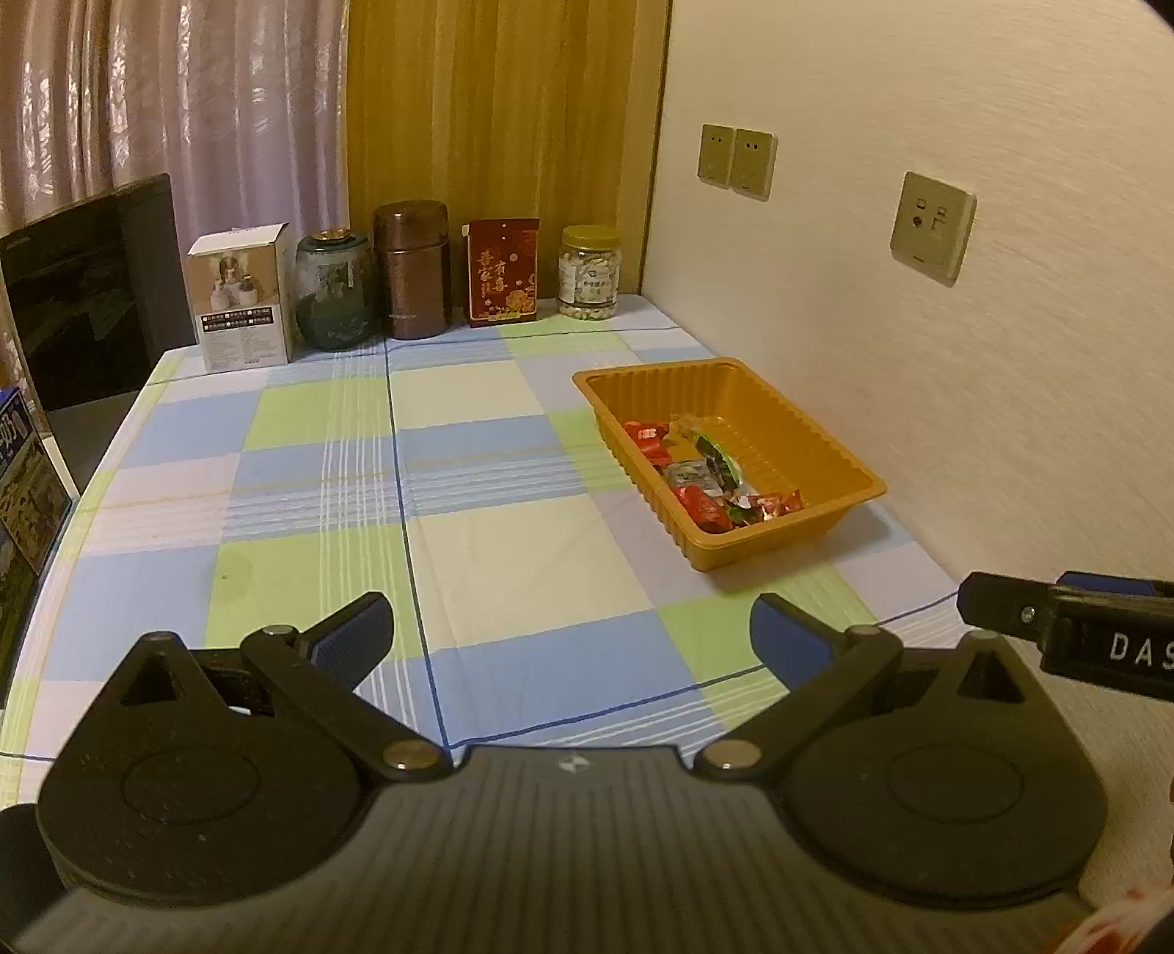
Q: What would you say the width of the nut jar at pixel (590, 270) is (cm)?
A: 9.6 centimetres
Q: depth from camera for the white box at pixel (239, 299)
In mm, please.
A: 614 millimetres
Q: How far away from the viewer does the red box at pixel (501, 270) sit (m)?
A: 0.764 metres
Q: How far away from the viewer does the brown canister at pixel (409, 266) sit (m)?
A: 0.711 metres
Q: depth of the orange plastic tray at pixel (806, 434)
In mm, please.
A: 518 millimetres
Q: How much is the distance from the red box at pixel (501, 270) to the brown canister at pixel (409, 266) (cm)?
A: 13.5 centimetres
